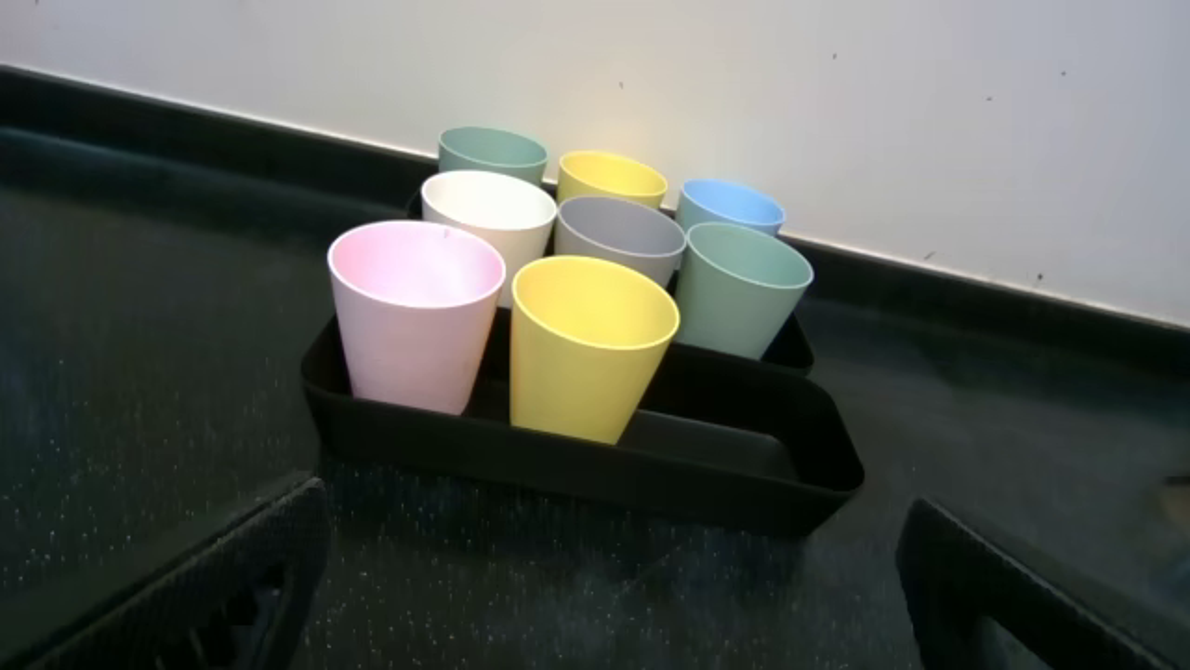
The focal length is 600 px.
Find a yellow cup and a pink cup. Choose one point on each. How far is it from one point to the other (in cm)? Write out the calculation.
Yellow cup: at (592, 309), depth ≈ 30.0 cm
Pink cup: at (415, 268), depth ≈ 29.3 cm
Offset in the image plane ≈ 8.8 cm
Depth offset = 30.0 - 29.3 = 0.7 cm
Distance = √(offset in the image plane² + depth offset²) = √(8.8² + 0.7²) = 8.8 cm
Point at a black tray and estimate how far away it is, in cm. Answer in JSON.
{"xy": [720, 434], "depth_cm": 35.1}
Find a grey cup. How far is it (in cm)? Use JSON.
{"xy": [605, 220], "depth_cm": 37.5}
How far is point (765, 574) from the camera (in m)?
0.27
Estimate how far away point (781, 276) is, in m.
0.37
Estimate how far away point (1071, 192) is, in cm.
46.8
